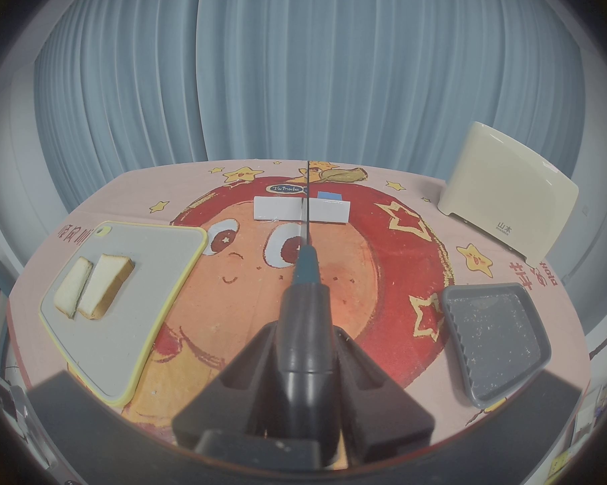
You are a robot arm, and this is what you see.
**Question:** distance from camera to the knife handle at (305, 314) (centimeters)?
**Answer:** Estimated at 6.8 cm.

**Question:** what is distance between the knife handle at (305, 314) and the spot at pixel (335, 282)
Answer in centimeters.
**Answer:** Somewhere around 8.6 cm.

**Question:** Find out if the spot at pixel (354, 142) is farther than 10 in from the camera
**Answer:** yes

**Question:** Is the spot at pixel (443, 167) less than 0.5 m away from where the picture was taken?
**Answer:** no

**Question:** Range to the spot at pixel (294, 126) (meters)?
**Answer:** The spot at pixel (294, 126) sits about 0.735 m away.

